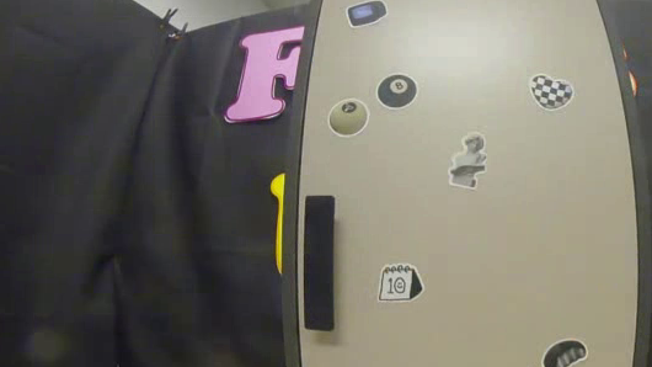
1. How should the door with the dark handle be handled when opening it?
Grip the dark handle firmly and pull it gently and steadily, without scraping the stickers.
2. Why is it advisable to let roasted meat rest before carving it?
Resting allows the juices to redistribute, so that the meat remains moist when it is carved.
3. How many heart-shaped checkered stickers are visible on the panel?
There is one heart-shaped checkered sticker on the panel.
4. Camera-to-point at x=378, y=243 range?
388 millimeters
5. Quick one: depth of the point at x=555, y=169?
346 millimeters
6. From the camera, how far is the spot located at x=465, y=254?
359 millimeters
7. Say whether the dark vertical handle located at x=319, y=262 is located less than 200 millimeters from the camera that shot this.
no
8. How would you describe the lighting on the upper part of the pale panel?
A soft, bright glare is visible on the upper part of the panel, which makes it look lighter there.
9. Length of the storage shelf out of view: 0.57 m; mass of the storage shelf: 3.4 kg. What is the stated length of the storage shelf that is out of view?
The stated length of the storage shelf is 0.57 m.
